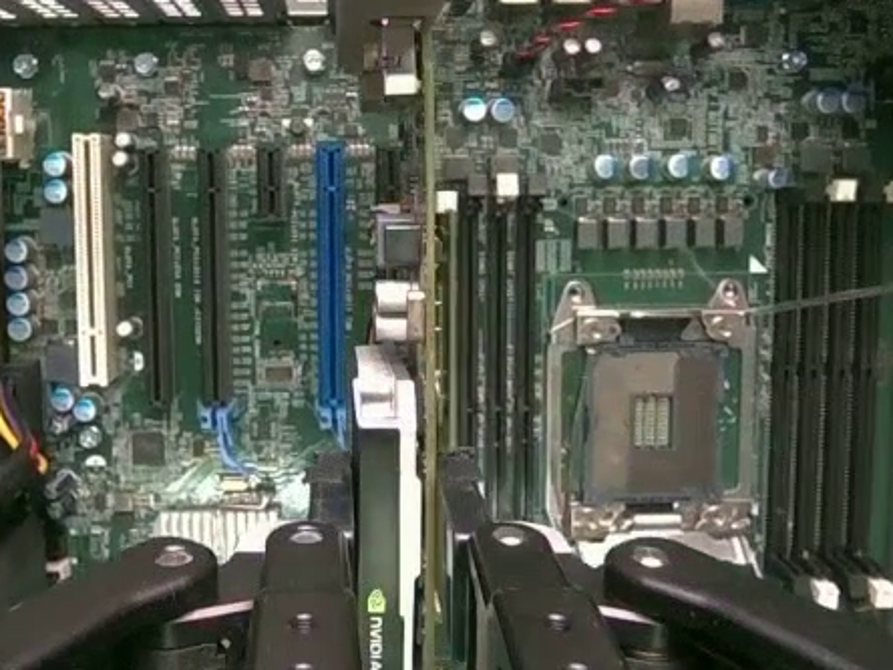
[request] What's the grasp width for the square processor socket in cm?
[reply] I'd put it at 4.6 cm.
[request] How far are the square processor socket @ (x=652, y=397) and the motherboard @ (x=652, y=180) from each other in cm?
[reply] About 7.8 cm apart.
